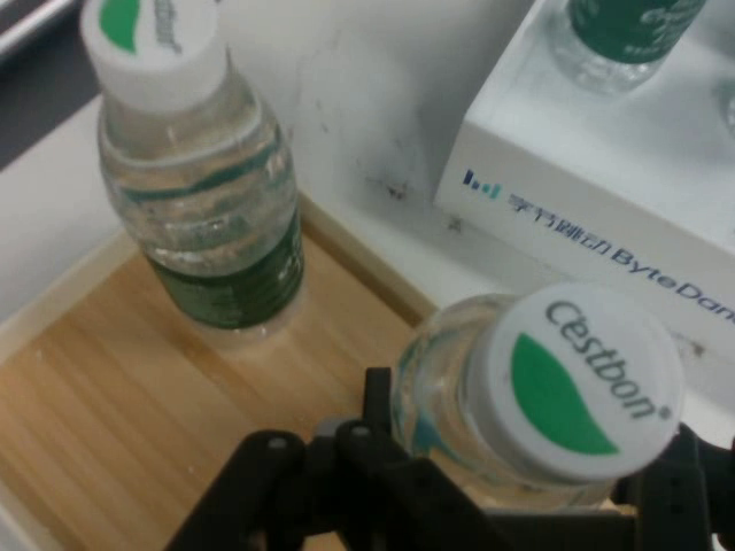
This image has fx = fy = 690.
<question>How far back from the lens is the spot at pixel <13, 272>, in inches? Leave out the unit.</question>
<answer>13.3</answer>
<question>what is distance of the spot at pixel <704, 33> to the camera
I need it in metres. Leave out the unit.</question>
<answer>0.426</answer>
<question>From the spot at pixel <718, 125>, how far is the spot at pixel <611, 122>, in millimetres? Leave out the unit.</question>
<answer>62</answer>
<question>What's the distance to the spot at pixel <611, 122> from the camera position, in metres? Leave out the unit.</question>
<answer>0.395</answer>
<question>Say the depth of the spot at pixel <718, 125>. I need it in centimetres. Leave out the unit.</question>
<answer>40.0</answer>
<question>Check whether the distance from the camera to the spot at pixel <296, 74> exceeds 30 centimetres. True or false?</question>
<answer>true</answer>
